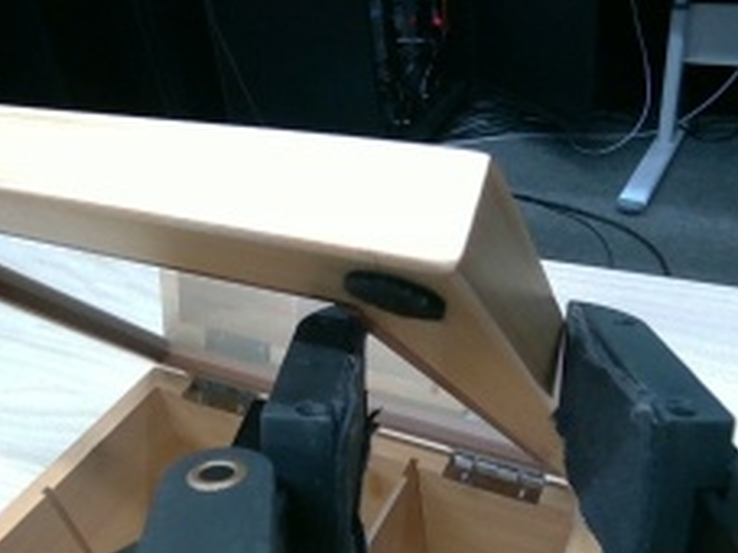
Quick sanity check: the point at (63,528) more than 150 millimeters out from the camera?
yes
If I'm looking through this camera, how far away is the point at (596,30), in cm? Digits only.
188.1
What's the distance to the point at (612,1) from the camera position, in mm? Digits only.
2036
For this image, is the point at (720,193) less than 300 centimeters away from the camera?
yes
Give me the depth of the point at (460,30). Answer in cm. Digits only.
221.1
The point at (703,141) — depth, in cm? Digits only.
205.5
